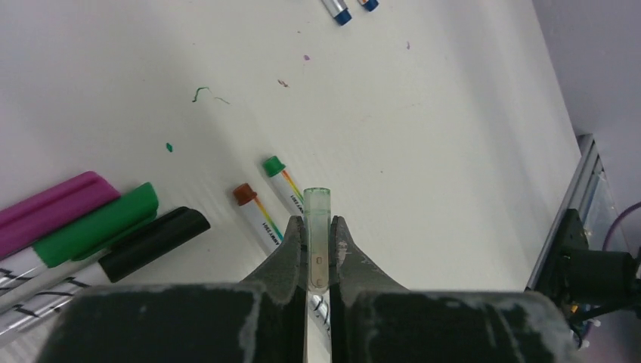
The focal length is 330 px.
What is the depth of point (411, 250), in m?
0.238
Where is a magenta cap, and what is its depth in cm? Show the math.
Position in the image: (34, 217)
Edge pixels: (42, 191), (60, 226)
Size in pixels = √((60 − 42)² + (226 − 191)²) = 39 px
Actual size ≈ 1.3 cm
Depth = focal length × actual size ÷ size in pixels = 330 × 1.3 ÷ 39 = 11.0 cm
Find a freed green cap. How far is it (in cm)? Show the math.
Position in the image: (88, 234)
Edge pixels: (90, 213), (108, 246)
Size in pixels = √((108 − 90)² + (246 − 213)²) = 38 px
Actual size ≈ 1.4 cm
Depth = focal length × actual size ÷ size in pixels = 330 × 1.4 ÷ 38 = 12.2 cm
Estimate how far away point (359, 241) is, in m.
0.208
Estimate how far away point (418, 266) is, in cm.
24.1
